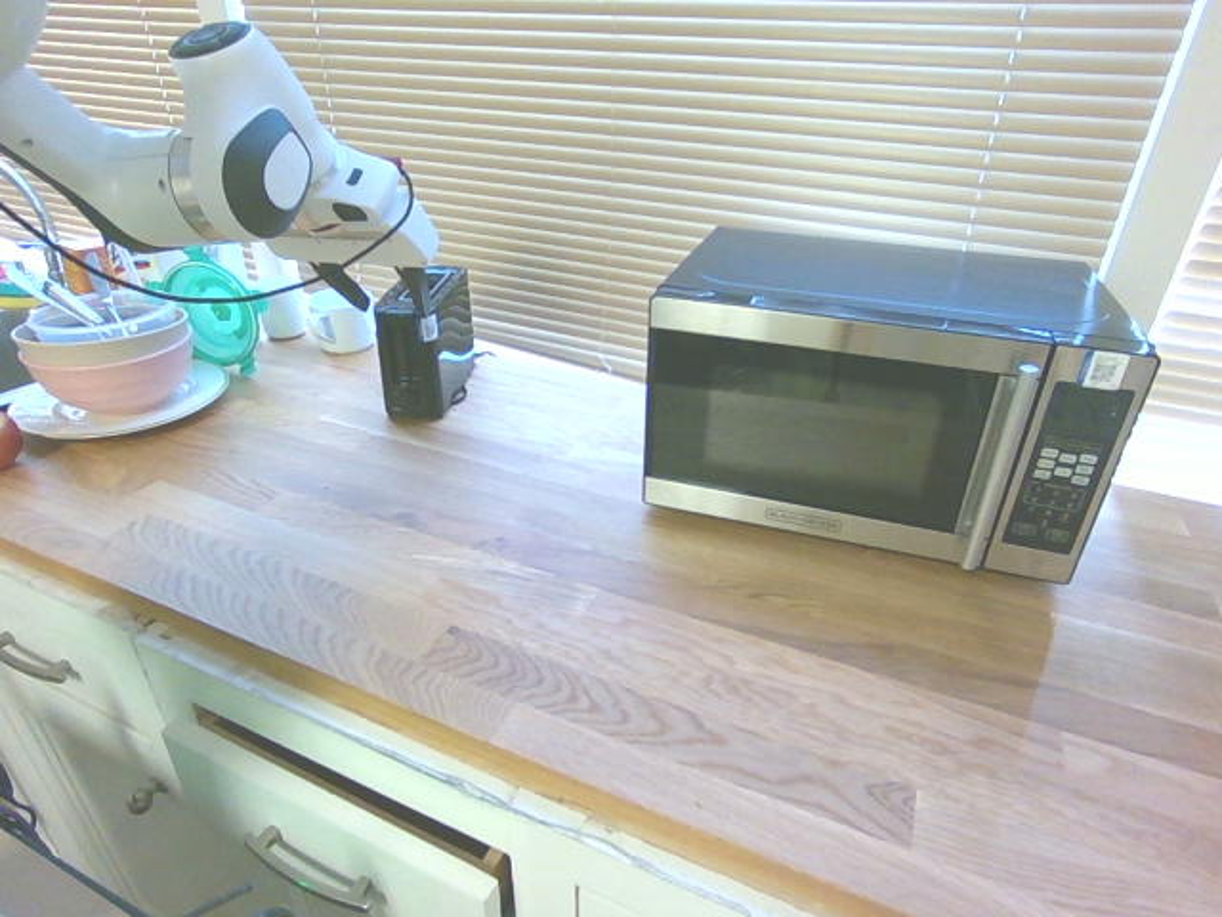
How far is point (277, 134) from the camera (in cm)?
61.2
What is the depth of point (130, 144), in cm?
60.8
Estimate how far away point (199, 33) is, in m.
0.604
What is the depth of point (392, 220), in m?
0.730
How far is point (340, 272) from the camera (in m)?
0.859
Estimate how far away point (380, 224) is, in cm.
73.2
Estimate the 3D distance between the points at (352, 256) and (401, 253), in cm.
6.7
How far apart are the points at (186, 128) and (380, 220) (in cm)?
17.7
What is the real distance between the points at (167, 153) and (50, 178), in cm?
8.7
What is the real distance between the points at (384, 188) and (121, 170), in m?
0.211
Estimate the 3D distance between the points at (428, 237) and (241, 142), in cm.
20.8
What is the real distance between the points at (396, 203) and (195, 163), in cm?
18.8
